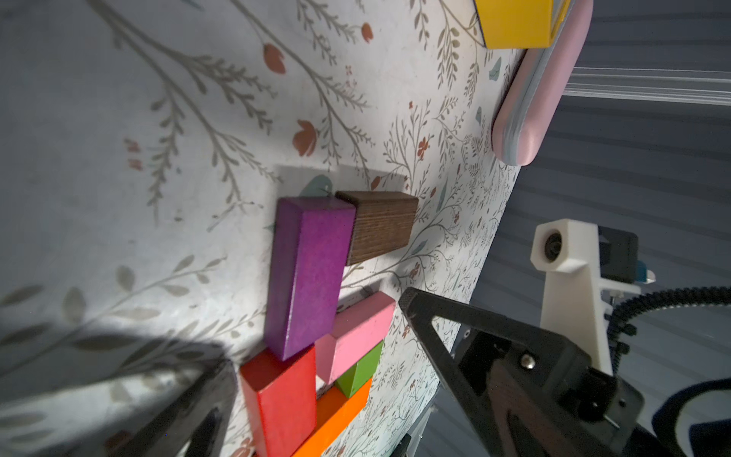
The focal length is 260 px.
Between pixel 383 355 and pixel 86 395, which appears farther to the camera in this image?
pixel 383 355

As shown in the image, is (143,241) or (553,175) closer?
(143,241)

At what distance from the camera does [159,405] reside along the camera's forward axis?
0.264 ft

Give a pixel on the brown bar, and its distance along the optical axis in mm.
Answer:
[381, 228], 125 mm

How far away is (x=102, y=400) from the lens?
0.067m

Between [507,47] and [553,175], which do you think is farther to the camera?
[553,175]

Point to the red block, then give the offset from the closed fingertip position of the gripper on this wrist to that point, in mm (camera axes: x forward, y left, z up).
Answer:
[281,400], offset (12, 35, -17)

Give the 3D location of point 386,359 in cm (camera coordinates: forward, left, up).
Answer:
(24.3, -2.0, -11.6)

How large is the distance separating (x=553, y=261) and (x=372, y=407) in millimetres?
209

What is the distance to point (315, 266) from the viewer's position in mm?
95

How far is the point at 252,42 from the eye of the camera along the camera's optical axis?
0.068 m

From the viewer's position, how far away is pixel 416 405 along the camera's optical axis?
0.458 meters

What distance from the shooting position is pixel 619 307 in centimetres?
14.6

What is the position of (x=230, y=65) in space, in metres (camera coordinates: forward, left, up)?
(0.066, 0.035, 0.039)

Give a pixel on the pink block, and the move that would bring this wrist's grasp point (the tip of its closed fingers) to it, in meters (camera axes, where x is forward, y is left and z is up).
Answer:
[356,336], offset (0.043, 0.005, -0.004)

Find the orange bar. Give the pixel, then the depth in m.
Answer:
(337,420), 0.160 m

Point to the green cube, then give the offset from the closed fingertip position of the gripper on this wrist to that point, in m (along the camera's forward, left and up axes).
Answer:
(358,371), offset (0.063, 0.004, -0.032)

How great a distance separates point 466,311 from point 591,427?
6.3 centimetres

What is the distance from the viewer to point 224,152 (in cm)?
7.1

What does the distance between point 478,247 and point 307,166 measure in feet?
1.320

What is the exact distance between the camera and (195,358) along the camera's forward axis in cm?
8.5

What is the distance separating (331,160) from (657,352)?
0.686 meters
